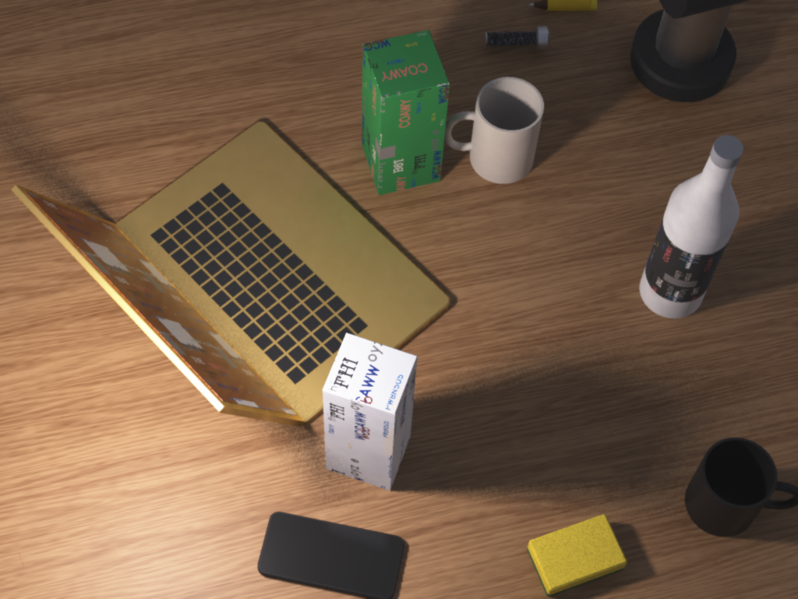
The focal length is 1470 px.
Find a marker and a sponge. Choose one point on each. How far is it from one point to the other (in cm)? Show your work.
Marker: pixel (566, 5), depth: about 193.3 cm
Sponge: pixel (576, 554), depth: about 156.6 cm
Offset in the image plane: about 65.9 cm
Depth offset = 193.3 - 156.6 = 36.7 cm
Distance = sqrt(offset in the image plane^2 + depth offset^2) = sqrt(65.9^2 + 36.7^2) = 75.4 cm
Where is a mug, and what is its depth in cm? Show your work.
Position in the image: (736, 484)
Opposite edges: (687, 508), (774, 465)
Size in pixels = sqrt((774 - 687)^2 + (508 - 465)^2) = 97 px
Physical size: about 10.7 cm
Distance = focal length * physical size / size in pixels = 1470 * 10.7 / 97 = 162.2 cm
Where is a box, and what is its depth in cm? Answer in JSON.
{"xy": [404, 111], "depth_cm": 165.8}
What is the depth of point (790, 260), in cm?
177.5
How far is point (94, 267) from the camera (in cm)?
151.6
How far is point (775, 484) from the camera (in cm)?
154.0
